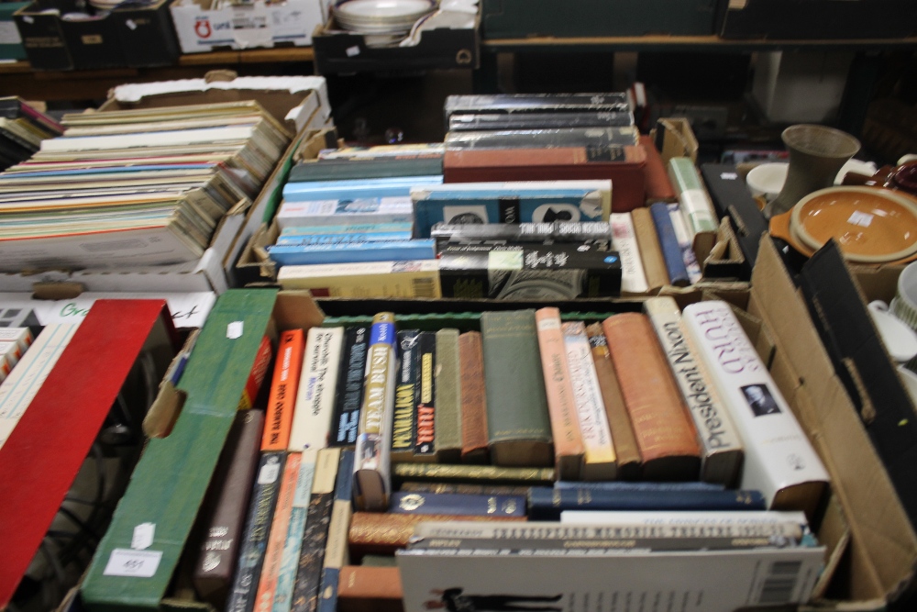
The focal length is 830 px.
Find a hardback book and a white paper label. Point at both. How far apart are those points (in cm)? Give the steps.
Hardback book: pixel (636, 501), depth ≈ 77.6 cm
White paper label: pixel (133, 563), depth ≈ 73.2 cm
Offset across the image ≈ 45.7 cm
Depth offset = 77.6 - 73.2 = 4.4 cm
Straight-line distance = sqrt(offset across the image^2 + depth offset^2) = sqrt(45.7^2 + 4.4^2) = 45.9 cm
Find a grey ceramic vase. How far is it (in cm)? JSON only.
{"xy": [812, 162], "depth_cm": 97.4}
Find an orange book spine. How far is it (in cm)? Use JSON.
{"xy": [560, 395], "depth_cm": 84.1}
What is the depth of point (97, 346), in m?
0.872
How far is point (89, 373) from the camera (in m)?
0.842
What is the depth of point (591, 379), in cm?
87.0
